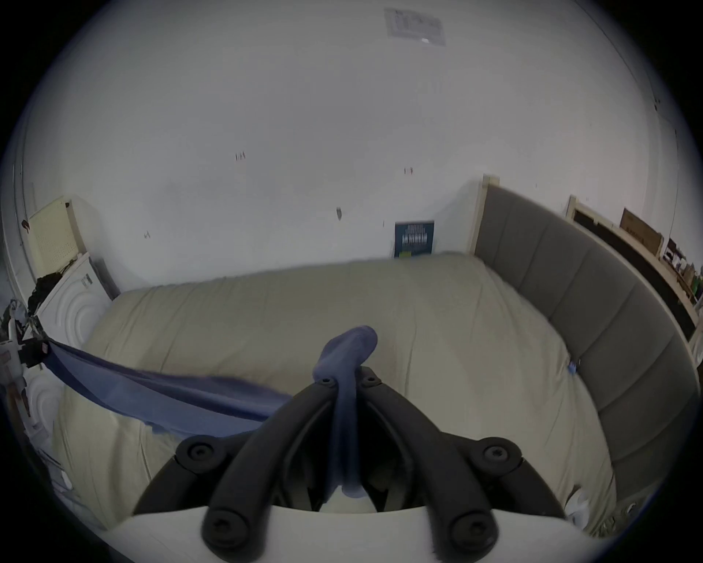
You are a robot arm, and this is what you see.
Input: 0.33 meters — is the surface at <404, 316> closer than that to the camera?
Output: nope
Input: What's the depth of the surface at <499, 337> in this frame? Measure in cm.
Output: Close to 43.6 centimeters.
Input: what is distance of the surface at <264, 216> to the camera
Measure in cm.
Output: It's roughly 76.5 centimeters from the lens.
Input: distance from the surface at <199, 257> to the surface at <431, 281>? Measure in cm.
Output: 102.0 centimeters or so.
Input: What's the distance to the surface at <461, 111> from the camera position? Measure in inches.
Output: That's 22.2 inches.
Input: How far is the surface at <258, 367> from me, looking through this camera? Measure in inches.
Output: Around 17.5 inches.
